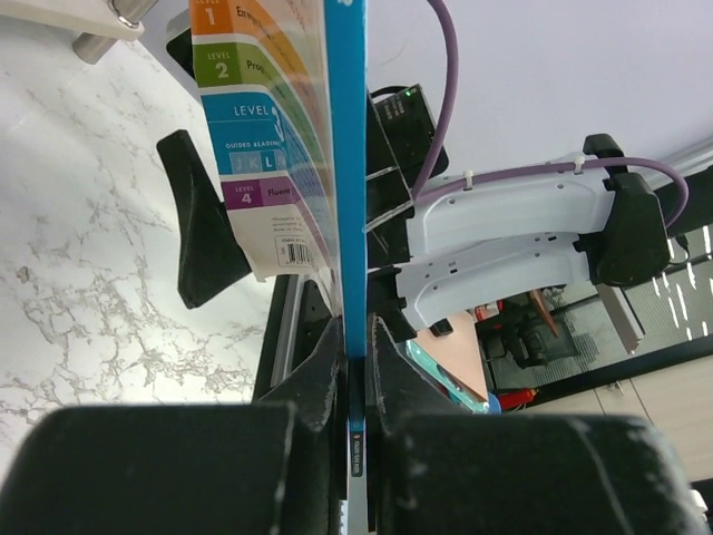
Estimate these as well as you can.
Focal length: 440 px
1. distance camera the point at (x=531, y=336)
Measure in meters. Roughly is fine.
Roughly 3.61 meters.
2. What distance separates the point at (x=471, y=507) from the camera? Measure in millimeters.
Looks like 29 millimeters.
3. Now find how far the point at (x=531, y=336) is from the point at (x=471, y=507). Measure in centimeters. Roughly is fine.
About 388 centimeters apart.
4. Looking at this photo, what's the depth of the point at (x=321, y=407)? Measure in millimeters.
It's about 73 millimeters away.
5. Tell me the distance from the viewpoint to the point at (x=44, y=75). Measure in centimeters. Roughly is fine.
39 centimeters or so.
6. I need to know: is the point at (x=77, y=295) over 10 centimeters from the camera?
Yes
